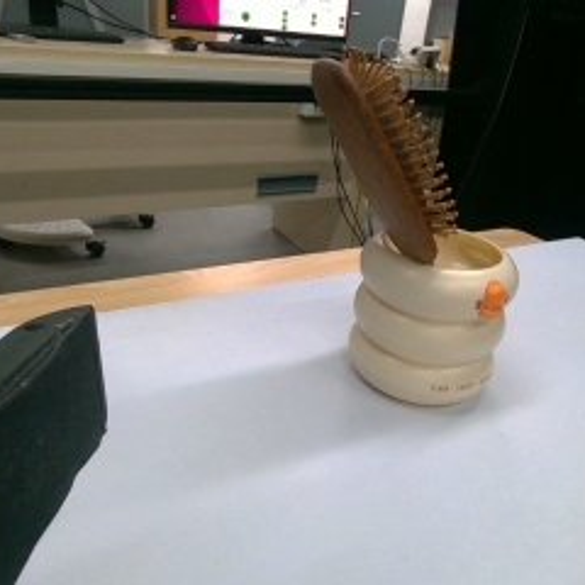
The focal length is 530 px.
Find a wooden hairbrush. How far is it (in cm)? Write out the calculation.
Location: (376, 120)
Edge pixels: (343, 56), (435, 239)
Size in the image = sqrt((435 - 343)^2 + (239 - 56)^2) = 205 px
True size: about 11.3 cm
Distance = focal length * true size / size in the image = 530 * 11.3 / 205 = 29.2 cm
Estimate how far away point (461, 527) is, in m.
0.27
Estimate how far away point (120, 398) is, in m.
0.34
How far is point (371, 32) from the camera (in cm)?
454.1
